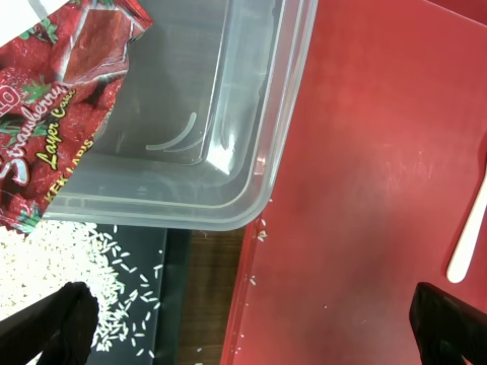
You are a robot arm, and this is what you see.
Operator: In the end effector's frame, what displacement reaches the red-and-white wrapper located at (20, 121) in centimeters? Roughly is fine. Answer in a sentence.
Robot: It needs 8 cm left, 4 cm up and 4 cm forward.
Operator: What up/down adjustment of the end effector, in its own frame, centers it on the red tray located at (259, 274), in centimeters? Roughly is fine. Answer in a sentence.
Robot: The gripper's vertical error to the red tray located at (259, 274), expressed in its own frame, is 10 cm down.
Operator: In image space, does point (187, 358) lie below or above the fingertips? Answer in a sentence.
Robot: In the frame, point (187, 358) is below the fingertips.
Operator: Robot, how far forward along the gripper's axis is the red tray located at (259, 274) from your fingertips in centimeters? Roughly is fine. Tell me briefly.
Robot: Approx. 13 cm.
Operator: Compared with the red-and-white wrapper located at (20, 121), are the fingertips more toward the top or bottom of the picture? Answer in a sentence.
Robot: The fingertips are nearer the bottom of the picture than the red-and-white wrapper located at (20, 121).
